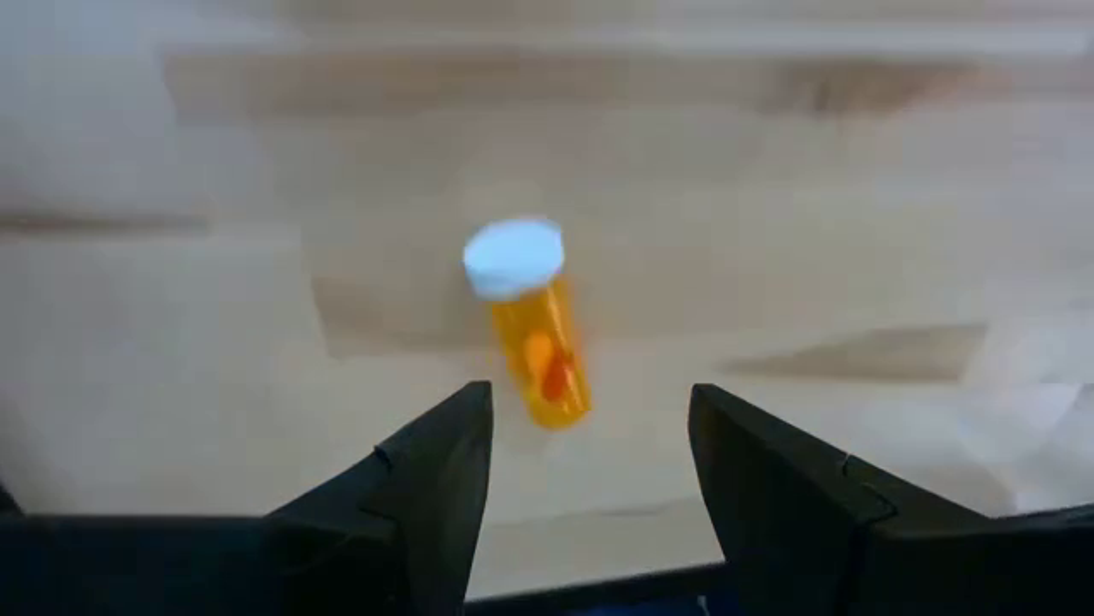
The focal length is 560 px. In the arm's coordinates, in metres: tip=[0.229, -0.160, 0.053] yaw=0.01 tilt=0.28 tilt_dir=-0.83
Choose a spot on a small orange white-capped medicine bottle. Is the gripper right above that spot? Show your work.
Small orange white-capped medicine bottle: pixel (534, 336)
Going straight down, the gripper lands at: (543, 262)
Offset right in the picture: about -0.004 m
Offset up in the picture: about -0.025 m
Picture right, in the arm's axes = (cos(yaw), sin(yaw)) = (cos(0.01), sin(0.01)) = (1.000, 0.010)
Picture up, in the arm's axes = (-sin(yaw), cos(yaw)) = (-0.010, 1.000)
Move = offset right * picture right + offset up * picture up = -0.004 * (1.000, 0.010) + (-0.025) * (-0.010, 1.000) = (-0.004, -0.025) m
Target = tip + move = (0.229, -0.160) + (-0.004, -0.025) = (0.225, -0.185) m
Distance to move = sqrt((-0.004)^2 + (-0.025)^2) = 0.025 m
Lined up (within 0.02 m)? 0.025 >= 0.02, so no
